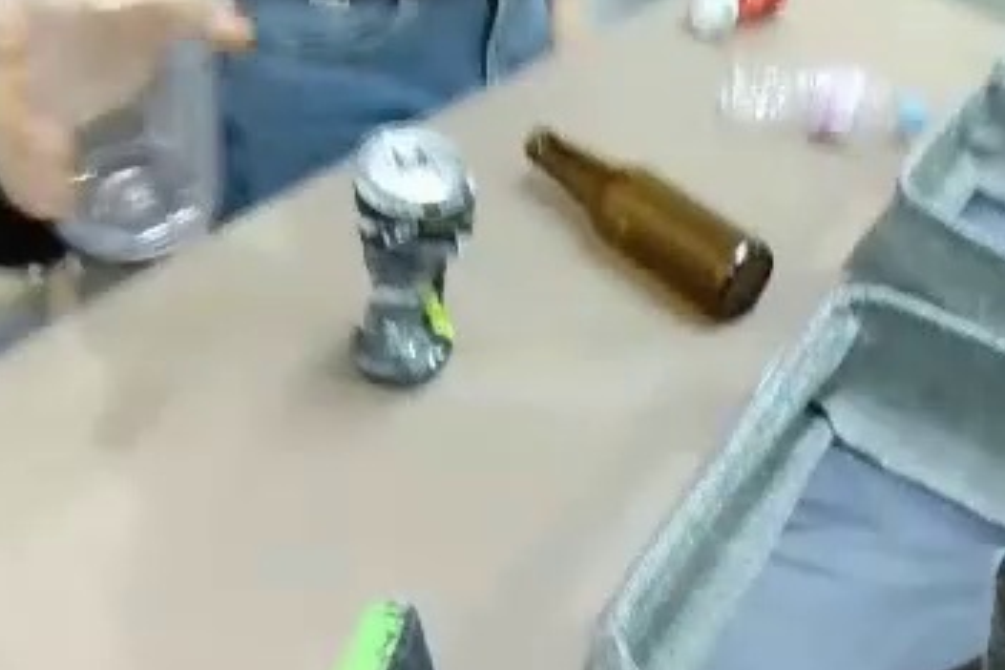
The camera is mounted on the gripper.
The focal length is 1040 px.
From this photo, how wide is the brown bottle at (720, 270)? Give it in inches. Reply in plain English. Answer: Looks like 2.0 inches.
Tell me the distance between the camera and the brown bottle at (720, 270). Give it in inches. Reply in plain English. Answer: Somewhere near 23.4 inches.
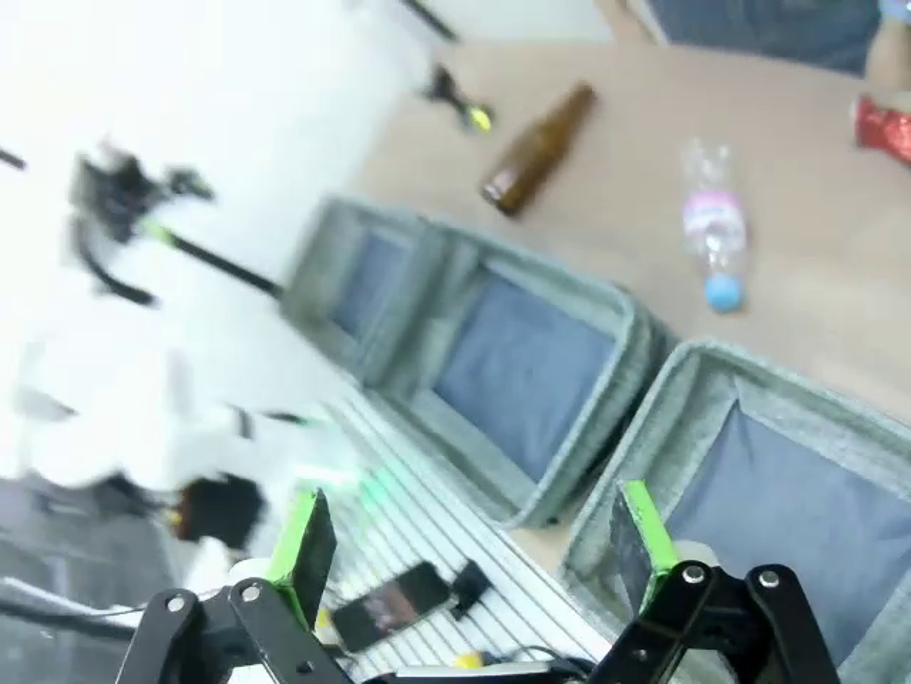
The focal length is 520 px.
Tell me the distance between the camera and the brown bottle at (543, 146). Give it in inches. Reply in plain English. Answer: Somewhere near 23.0 inches.
